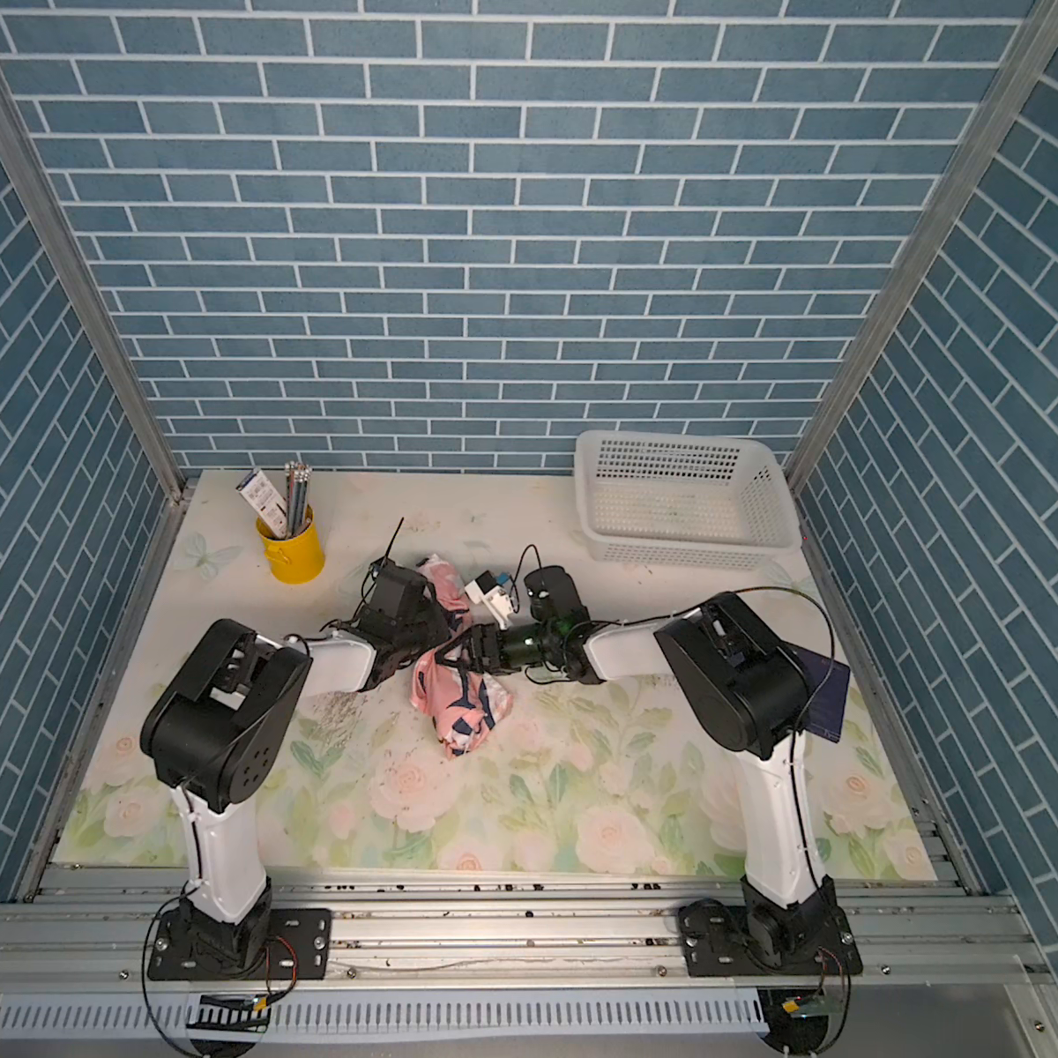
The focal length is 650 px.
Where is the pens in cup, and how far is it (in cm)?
(296, 477), 100.1 cm
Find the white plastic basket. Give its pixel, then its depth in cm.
(659, 500), 121.4 cm
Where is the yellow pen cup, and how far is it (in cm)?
(296, 558), 102.3 cm
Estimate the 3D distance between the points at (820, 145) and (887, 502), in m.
0.520
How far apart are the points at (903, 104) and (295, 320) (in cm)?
84.5
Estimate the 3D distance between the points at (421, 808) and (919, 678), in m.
0.735
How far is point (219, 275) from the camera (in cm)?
95.0
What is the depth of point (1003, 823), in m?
0.799
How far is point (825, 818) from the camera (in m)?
0.850
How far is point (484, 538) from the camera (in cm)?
115.4
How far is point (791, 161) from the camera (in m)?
0.838
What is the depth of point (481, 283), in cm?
96.1
